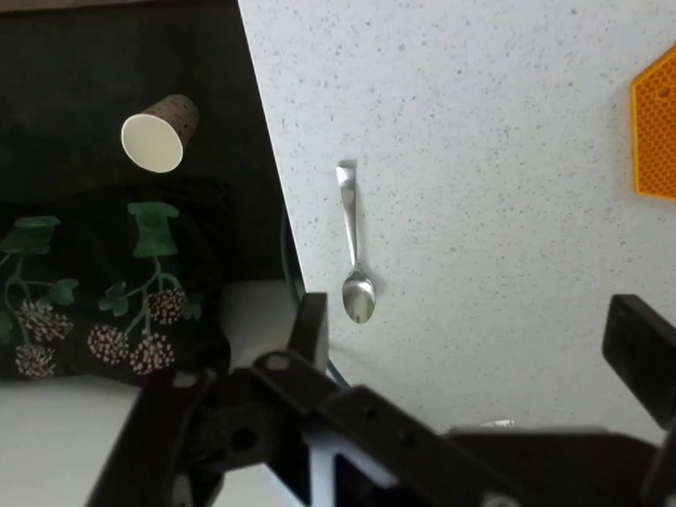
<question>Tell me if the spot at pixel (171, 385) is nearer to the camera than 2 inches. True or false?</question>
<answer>false</answer>
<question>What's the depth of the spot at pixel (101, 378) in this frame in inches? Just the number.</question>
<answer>36.0</answer>
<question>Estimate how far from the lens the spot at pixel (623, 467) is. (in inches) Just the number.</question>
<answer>3.3</answer>
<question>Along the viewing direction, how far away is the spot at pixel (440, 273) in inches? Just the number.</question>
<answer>19.7</answer>
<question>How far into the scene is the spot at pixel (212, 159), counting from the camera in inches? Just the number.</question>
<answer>34.5</answer>
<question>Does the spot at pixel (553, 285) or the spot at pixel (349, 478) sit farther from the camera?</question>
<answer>spot at pixel (553, 285)</answer>
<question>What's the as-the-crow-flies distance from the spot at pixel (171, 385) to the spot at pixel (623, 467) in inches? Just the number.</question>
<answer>3.3</answer>
